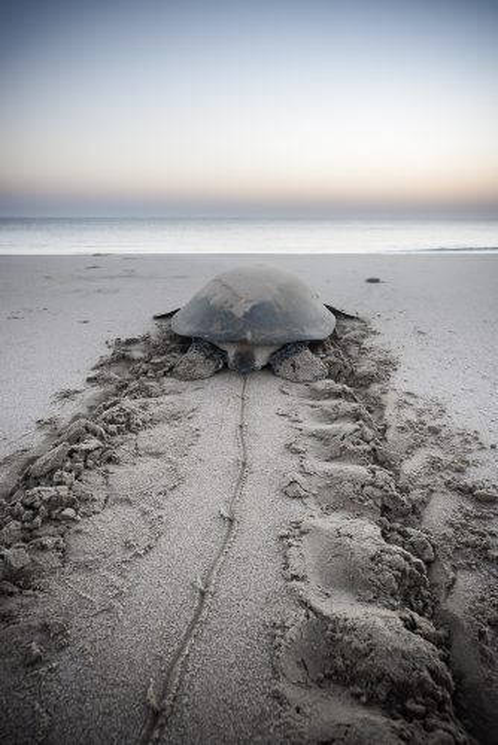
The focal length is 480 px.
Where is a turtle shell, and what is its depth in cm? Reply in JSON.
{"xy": [255, 309], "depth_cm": 230.1}
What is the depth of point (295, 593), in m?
1.18
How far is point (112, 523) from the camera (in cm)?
138.0
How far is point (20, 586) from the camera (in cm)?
120.8
